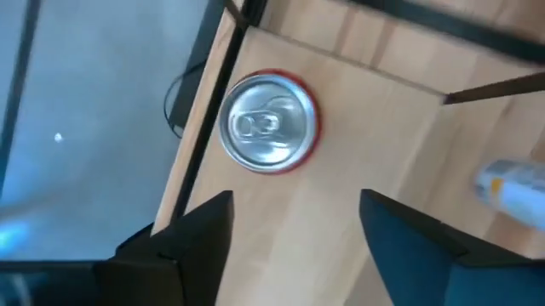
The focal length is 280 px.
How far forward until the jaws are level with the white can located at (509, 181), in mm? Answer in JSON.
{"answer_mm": 128}

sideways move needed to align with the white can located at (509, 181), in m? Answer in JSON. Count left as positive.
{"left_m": -0.202}

